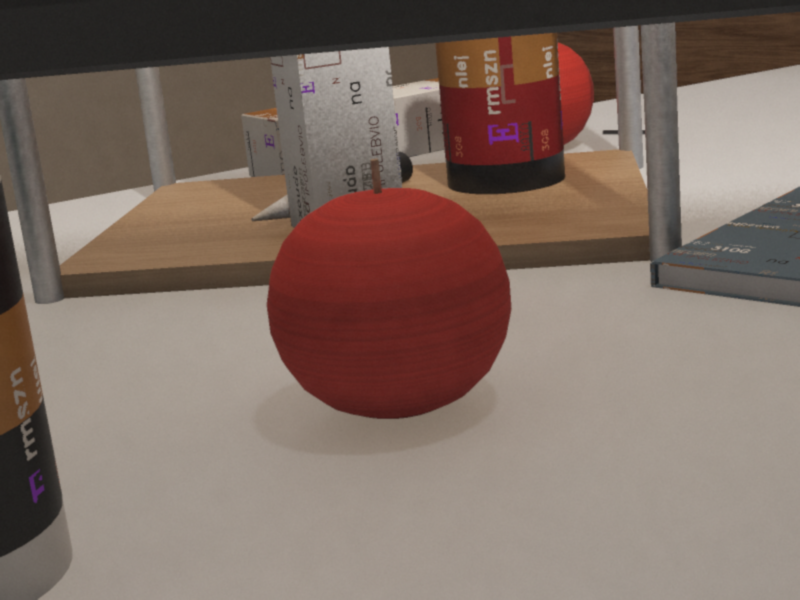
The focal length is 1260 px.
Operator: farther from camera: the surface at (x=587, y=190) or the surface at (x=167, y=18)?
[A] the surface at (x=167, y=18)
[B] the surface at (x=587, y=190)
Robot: B
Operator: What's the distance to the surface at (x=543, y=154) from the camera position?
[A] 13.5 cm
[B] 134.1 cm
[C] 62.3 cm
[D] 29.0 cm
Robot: C
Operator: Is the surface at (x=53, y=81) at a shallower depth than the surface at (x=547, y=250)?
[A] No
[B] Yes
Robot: A
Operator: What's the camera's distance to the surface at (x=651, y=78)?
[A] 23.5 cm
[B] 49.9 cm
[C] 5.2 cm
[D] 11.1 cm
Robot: B
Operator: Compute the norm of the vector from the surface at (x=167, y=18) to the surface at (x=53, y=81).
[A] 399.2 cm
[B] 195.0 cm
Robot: A
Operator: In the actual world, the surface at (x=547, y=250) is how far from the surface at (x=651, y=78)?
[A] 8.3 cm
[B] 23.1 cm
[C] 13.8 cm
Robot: A
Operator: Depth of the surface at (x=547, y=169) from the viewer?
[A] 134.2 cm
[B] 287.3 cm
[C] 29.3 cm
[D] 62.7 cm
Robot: D
